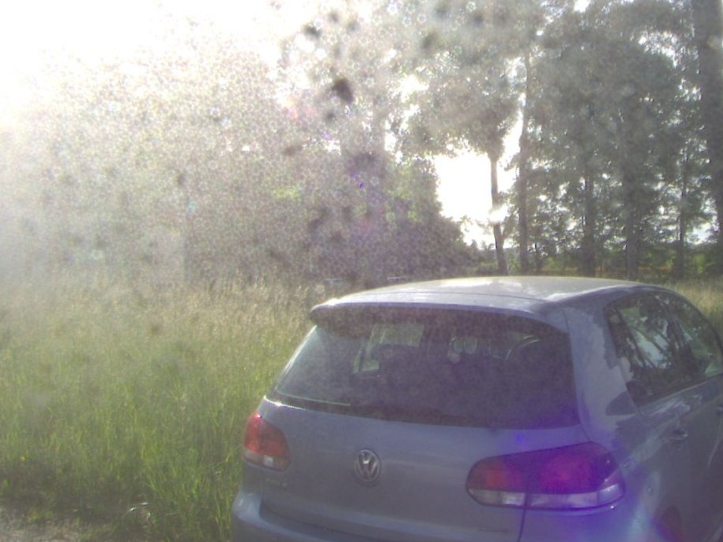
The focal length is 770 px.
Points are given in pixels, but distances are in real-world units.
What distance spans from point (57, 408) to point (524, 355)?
446cm

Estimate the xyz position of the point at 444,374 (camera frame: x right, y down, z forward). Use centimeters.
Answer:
(32, 38, 293)

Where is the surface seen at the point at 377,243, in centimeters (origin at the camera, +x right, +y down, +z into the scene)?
(51, -75, 2190)

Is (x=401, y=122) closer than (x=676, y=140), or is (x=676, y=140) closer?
(x=401, y=122)

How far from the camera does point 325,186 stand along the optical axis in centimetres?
2251

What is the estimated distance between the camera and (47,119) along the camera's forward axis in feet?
61.4

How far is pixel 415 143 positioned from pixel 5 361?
17.4 meters

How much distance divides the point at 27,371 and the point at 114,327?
0.80 meters

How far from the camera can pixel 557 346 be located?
249cm

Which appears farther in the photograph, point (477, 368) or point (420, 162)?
point (420, 162)

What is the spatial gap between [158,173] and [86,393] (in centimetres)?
2446

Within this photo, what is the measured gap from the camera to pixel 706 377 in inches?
146

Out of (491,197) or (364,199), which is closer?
(364,199)

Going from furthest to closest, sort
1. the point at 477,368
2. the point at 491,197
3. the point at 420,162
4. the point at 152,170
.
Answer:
1. the point at 491,197
2. the point at 152,170
3. the point at 420,162
4. the point at 477,368

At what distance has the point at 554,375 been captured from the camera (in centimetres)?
278

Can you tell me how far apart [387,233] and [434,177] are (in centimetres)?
224

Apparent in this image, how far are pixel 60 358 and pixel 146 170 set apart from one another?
856 inches

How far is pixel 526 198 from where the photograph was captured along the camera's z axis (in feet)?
158

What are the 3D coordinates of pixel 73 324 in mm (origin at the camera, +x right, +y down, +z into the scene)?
(-2387, 438, 6693)

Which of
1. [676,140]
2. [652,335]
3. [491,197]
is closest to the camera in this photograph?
[652,335]

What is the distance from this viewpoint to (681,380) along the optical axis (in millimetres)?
3337

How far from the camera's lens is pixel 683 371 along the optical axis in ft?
11.2

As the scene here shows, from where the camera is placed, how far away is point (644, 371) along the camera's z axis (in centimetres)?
296
